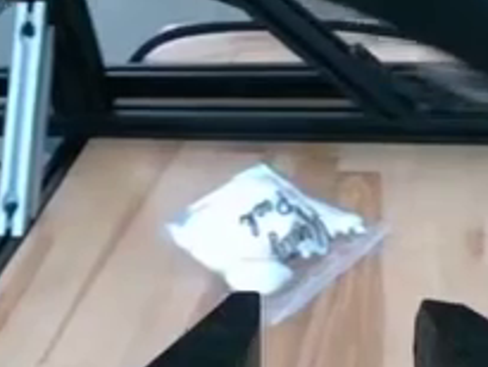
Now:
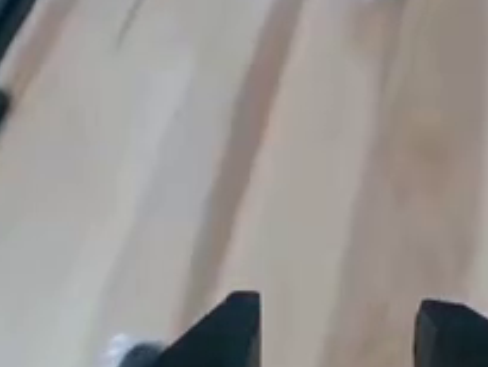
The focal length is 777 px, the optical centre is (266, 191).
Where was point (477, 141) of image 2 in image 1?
out of view
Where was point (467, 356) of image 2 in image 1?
on the gripper
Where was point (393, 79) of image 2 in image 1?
out of view
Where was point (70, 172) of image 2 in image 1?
out of view
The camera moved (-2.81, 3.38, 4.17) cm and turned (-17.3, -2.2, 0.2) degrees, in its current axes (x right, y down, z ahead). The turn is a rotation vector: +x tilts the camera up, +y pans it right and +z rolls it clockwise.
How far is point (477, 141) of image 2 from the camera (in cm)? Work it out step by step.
In image 1: out of view, so can't triangulate
Estimated depth ~ 30.8 cm
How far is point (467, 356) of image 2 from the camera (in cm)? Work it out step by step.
In image 1: it moves with the camera, so can't triangulate
Estimated depth ~ 8.4 cm
